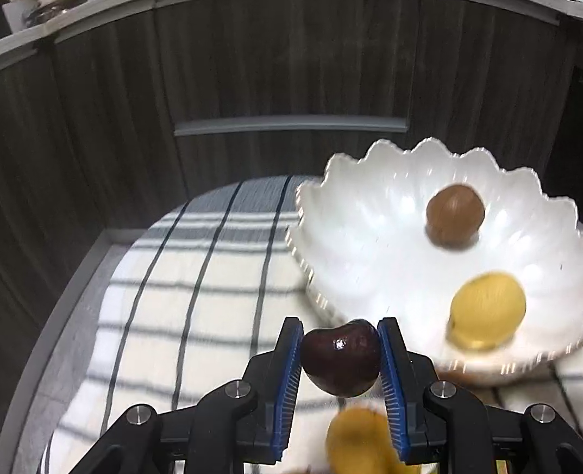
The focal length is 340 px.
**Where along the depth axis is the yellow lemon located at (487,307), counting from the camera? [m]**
0.198 metres

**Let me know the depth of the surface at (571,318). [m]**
0.188 metres

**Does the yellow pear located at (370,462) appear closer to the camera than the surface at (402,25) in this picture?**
yes

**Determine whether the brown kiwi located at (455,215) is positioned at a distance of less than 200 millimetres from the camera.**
no

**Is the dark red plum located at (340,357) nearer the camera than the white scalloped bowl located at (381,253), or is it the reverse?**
the dark red plum

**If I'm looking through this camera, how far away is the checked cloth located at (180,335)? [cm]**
26.7 centimetres

